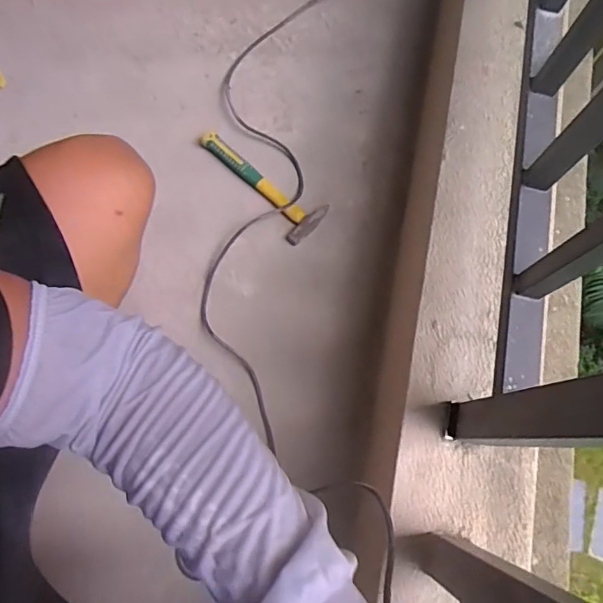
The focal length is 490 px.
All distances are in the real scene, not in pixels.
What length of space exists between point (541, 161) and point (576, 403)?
28.7cm

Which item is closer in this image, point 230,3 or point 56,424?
point 56,424

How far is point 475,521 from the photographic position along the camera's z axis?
563 mm

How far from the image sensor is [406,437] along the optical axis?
0.583m

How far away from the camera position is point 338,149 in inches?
36.39

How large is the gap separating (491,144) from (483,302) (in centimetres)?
24.4

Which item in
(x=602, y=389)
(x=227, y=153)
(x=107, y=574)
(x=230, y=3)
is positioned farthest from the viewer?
(x=230, y=3)

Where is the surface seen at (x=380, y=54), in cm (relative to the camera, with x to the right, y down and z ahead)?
(16.4, -51.0, 100.3)

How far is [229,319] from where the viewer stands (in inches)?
32.14

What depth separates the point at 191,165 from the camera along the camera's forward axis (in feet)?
3.053

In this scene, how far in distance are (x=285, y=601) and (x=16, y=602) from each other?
35.5 cm

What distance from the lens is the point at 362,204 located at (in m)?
0.896

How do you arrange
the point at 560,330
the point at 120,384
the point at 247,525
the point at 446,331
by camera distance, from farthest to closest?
1. the point at 560,330
2. the point at 446,331
3. the point at 120,384
4. the point at 247,525

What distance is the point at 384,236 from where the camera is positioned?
88.9cm

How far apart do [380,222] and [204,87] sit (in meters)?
0.445

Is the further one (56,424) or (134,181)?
(134,181)

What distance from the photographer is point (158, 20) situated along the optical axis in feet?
3.289

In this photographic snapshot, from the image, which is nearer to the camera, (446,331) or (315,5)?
(446,331)

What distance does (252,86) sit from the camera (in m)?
0.971

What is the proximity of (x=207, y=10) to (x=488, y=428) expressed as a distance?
98.3 cm

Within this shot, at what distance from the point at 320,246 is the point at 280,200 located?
11.2 centimetres

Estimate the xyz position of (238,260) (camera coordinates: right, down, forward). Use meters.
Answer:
(-0.112, -0.073, 0.864)

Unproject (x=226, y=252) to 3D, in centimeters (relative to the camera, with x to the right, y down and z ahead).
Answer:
(-13.5, -8.8, 87.3)
